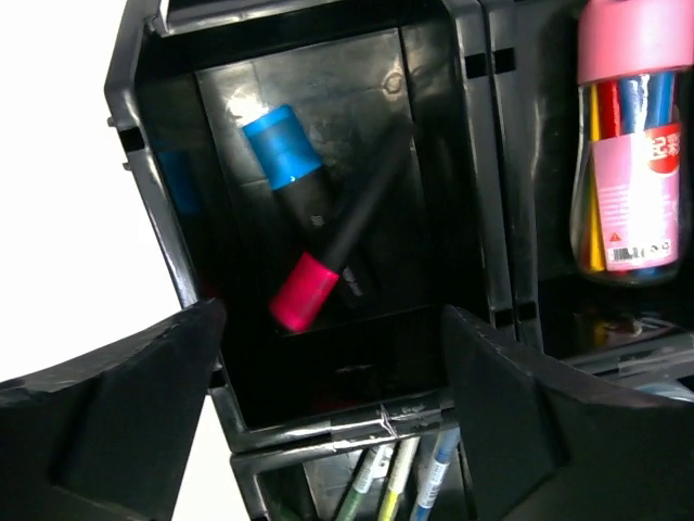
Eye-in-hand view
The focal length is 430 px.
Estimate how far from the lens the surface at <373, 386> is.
roughly 7 inches

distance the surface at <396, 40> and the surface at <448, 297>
roughly 5 inches

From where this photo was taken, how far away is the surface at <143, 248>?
roughly 9 inches

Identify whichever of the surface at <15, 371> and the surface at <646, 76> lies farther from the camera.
the surface at <15, 371>

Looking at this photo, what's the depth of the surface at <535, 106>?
roughly 8 inches

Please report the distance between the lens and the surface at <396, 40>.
roughly 8 inches

